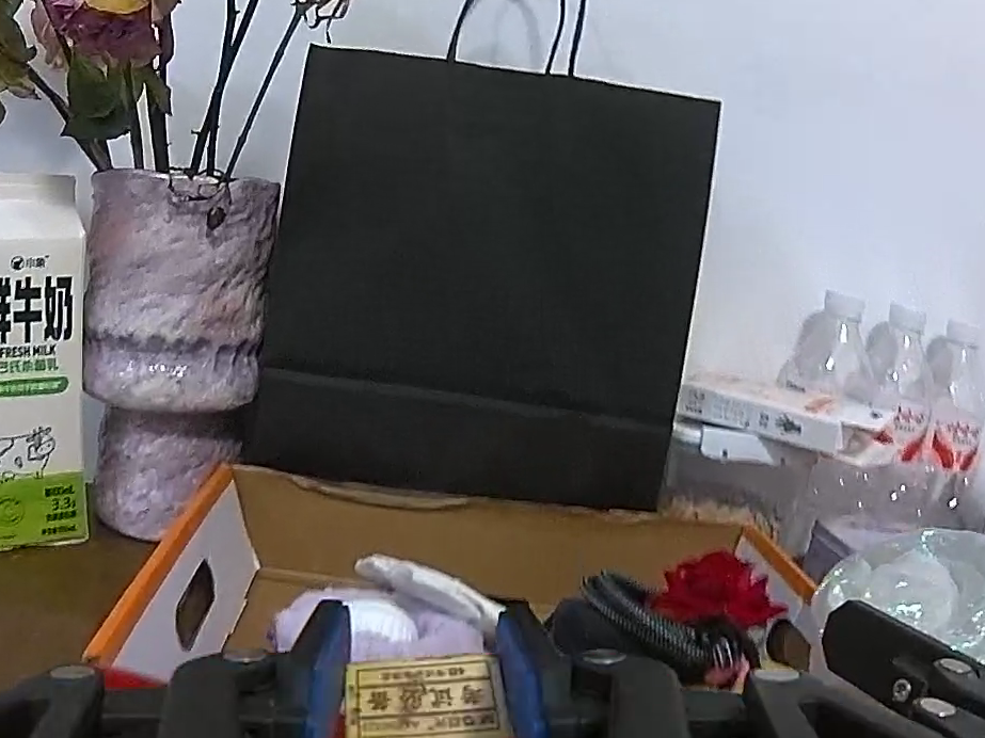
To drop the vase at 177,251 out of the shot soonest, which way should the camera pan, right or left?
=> right
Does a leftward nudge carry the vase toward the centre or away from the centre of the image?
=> away from the centre
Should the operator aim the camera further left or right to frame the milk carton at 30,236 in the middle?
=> left
